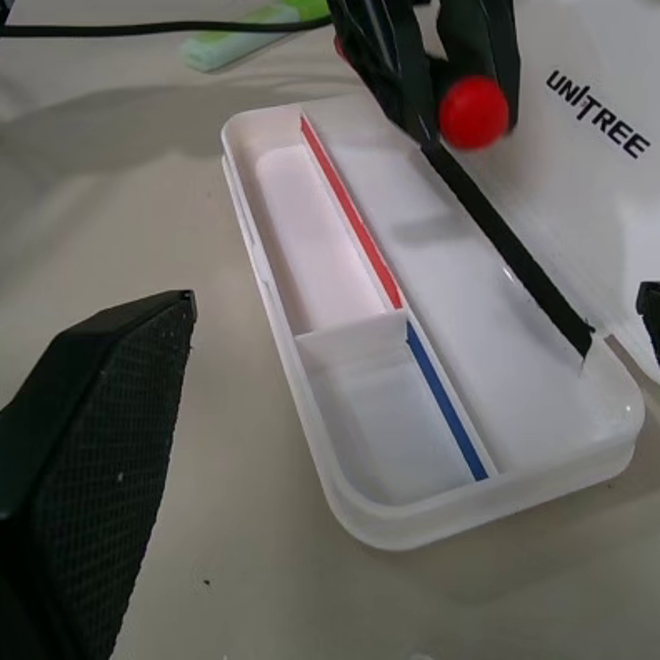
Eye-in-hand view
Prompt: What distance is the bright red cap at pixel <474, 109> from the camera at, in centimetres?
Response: 17.5cm

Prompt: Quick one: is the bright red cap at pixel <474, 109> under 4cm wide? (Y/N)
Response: Y

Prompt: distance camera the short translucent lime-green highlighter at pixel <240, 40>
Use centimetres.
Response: 36.0cm

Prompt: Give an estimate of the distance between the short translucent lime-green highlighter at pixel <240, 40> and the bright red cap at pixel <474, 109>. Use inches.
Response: 8.8in

